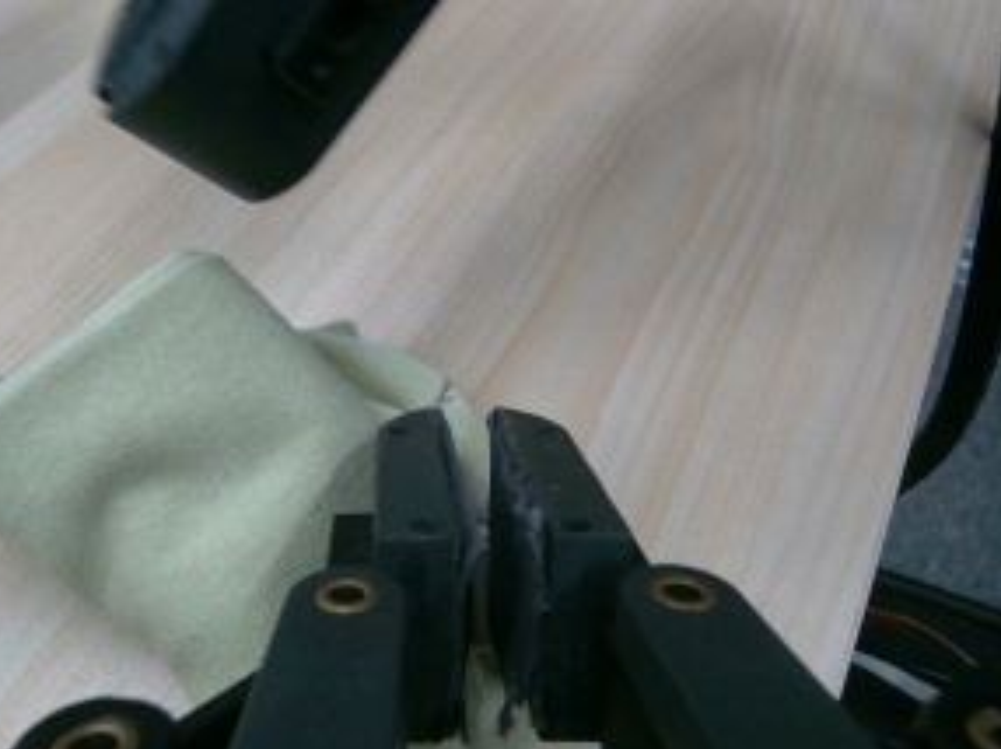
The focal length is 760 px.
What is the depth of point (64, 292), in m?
0.154
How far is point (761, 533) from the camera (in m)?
0.132
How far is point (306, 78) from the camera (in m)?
0.087
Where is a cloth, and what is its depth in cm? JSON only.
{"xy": [162, 460], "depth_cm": 9.7}
